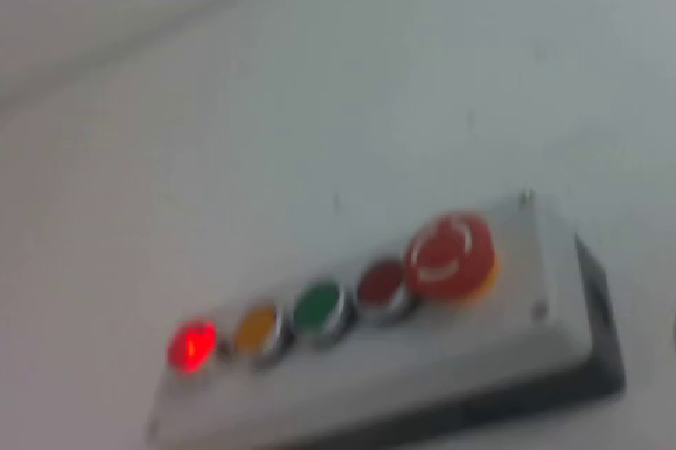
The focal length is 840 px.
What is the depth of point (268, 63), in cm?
76.4
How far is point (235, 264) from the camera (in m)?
0.569
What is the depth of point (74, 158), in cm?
87.1
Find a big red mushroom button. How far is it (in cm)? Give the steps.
Pixel: (451, 255)
Edges: (406, 258), (496, 258)
Apparent span = 496 - 406 = 90 px
Real span ≈ 3.6 cm
Distance = focal length × real span / apparent span = 840 × 3.6 / 90 = 33.6 cm
